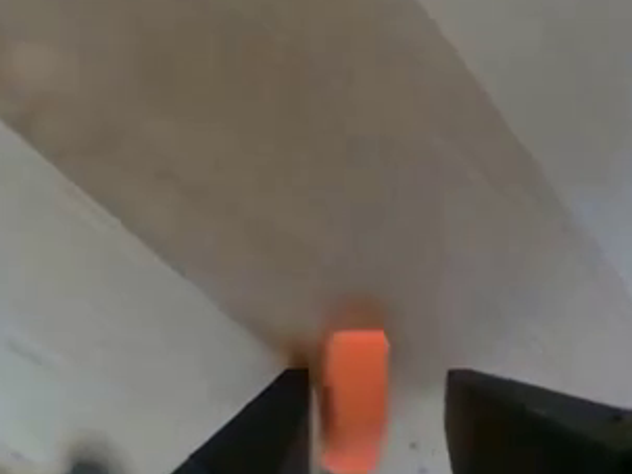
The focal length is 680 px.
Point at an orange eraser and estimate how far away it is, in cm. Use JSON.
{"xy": [357, 347], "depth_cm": 10.7}
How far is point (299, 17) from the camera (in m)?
0.084
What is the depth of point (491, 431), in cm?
8.8
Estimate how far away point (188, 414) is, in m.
0.115
